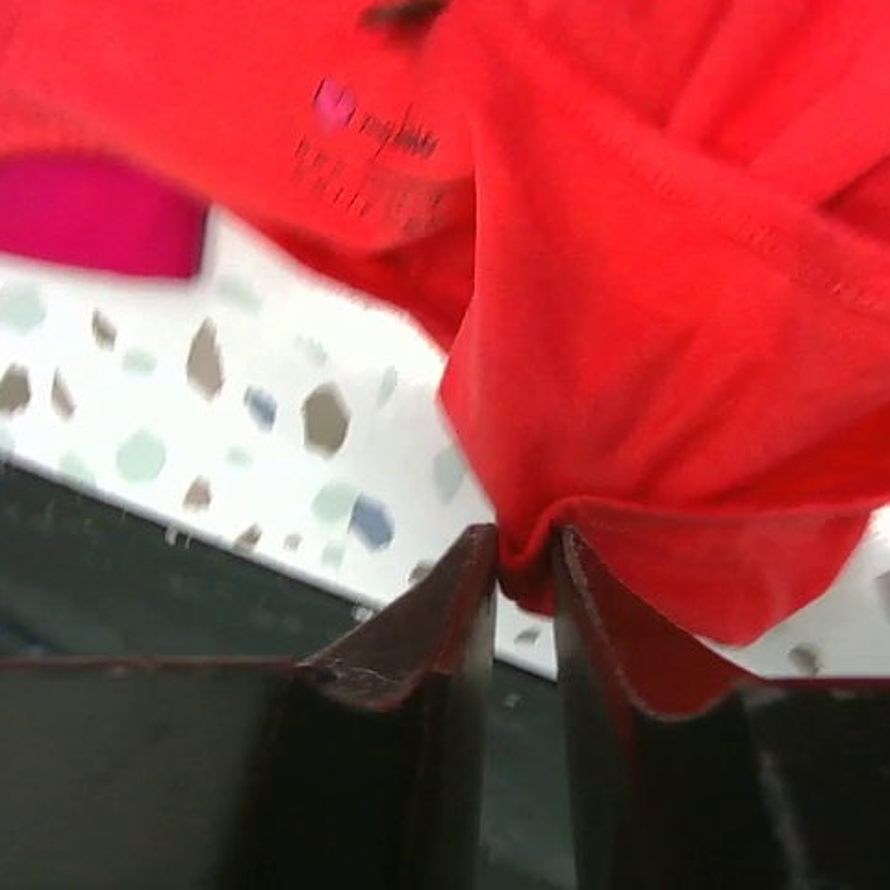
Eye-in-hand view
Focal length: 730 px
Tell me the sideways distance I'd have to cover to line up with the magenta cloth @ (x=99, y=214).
In the left-right direction, the magenta cloth is displaced from the claw by 11.5 cm left.
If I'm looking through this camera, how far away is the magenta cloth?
The depth of the magenta cloth is 19.5 cm.
